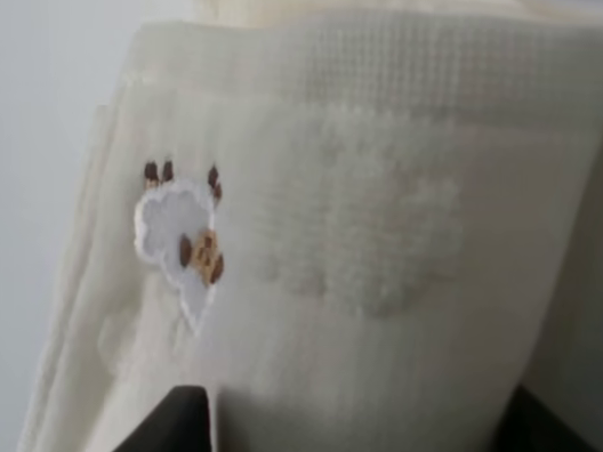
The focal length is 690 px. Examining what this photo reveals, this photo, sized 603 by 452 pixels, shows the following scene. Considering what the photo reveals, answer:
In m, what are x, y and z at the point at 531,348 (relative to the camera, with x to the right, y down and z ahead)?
(0.036, 0.019, 0.107)

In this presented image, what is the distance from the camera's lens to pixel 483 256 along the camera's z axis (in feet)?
0.319

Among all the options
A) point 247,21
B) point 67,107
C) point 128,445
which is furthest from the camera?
point 67,107

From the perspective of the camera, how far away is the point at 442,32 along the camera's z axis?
3.82 inches

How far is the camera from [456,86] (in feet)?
0.314

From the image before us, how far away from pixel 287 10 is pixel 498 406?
0.087 metres

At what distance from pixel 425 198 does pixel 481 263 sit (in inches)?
0.49

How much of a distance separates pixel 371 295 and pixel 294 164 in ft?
0.078

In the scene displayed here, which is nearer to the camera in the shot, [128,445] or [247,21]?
[128,445]

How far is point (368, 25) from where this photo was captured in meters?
0.102

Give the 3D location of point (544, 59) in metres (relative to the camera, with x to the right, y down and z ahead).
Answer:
(0.034, -0.023, 0.096)

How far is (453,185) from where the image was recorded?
0.313 feet

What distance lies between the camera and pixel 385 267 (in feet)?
0.316

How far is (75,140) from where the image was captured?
21.6 centimetres

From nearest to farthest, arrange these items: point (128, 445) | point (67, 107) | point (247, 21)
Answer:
point (128, 445) → point (247, 21) → point (67, 107)

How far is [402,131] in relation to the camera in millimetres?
98

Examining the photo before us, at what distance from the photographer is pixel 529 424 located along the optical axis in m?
0.100

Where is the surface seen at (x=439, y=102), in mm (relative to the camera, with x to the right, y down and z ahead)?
(19, -17, 96)

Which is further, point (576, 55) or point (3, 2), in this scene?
point (3, 2)

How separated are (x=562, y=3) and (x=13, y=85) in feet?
0.633

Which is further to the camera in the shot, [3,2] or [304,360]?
[3,2]

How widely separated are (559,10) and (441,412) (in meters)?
0.063

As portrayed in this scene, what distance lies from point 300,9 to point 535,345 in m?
0.078
